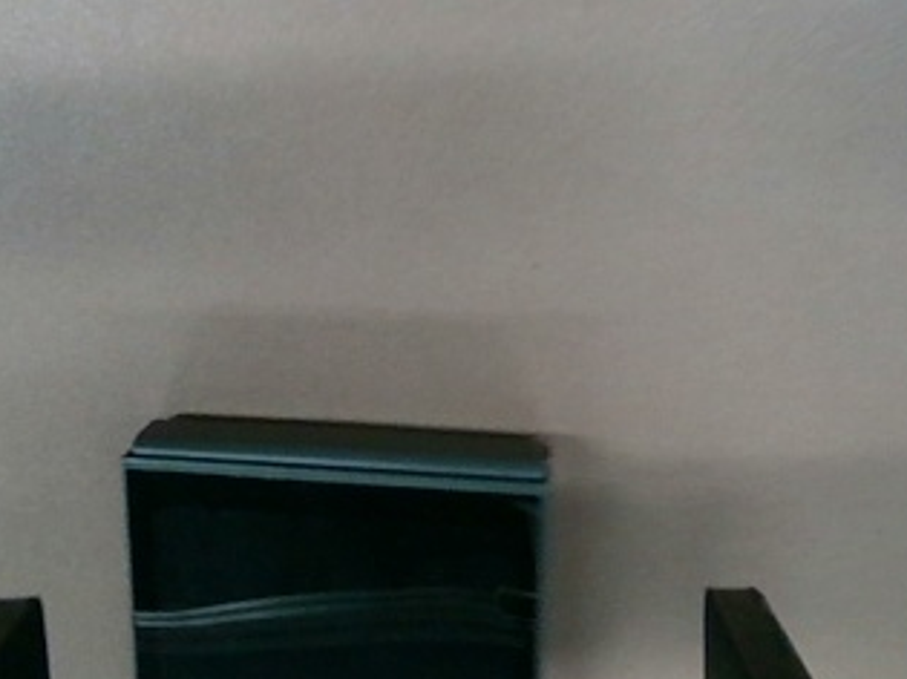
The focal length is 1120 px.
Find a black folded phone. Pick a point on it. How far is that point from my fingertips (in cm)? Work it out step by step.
Where the fingertips would meet: at (377, 614), depth ~ 16.4 cm
Black folded phone: at (338, 651), depth ~ 19.0 cm
Forward = object depth - fingertip depth = 19.0 - 16.4 = 2.6 cm
Right of the fingertips ~ -0.8 cm
Down from the fingertips ~ 1.6 cm
Total distance = sqrt(forward**2 + right**2 + down**2) = sqrt(2.6**2 + (-0.8)**2 + 1.6**2) = 3.2 cm
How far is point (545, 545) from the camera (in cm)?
18.0
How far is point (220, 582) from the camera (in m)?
0.189
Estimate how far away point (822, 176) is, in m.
0.181
